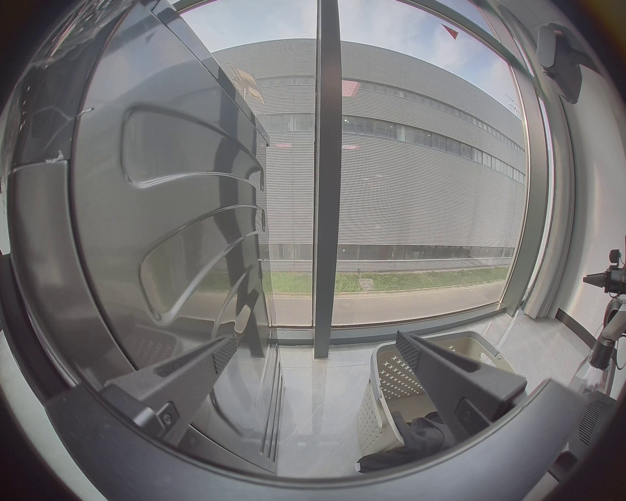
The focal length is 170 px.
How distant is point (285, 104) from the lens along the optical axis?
1.670 feet

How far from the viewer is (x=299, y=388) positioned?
54.8 centimetres

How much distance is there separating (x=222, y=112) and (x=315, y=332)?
27.57 inches

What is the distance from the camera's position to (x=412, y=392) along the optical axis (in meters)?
0.444

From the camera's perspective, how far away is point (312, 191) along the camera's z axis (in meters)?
0.603

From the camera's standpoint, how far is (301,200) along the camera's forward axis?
0.616m

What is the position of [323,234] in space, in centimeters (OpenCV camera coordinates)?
(3.4, -5.0, 52.2)

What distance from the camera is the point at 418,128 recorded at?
0.543 metres

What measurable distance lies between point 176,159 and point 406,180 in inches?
29.59

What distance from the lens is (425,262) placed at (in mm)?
736

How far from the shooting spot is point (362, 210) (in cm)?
65.7

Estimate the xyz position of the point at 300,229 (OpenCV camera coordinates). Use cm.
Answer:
(-4.6, -8.2, 65.0)

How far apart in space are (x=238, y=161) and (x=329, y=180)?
1.072 ft

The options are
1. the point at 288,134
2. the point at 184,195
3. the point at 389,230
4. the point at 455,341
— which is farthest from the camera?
the point at 389,230

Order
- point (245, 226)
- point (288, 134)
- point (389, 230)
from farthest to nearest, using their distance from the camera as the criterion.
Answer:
point (389, 230) > point (288, 134) > point (245, 226)

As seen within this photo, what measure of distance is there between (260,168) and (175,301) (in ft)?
0.953

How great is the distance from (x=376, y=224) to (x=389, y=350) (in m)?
0.478

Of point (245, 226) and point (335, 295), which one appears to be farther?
point (335, 295)

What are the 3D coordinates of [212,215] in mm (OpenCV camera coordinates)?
(-95, -34, 146)

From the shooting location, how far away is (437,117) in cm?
51.8

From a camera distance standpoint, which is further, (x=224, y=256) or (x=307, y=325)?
(x=307, y=325)

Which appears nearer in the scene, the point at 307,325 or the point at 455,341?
the point at 455,341

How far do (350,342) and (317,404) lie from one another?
349mm
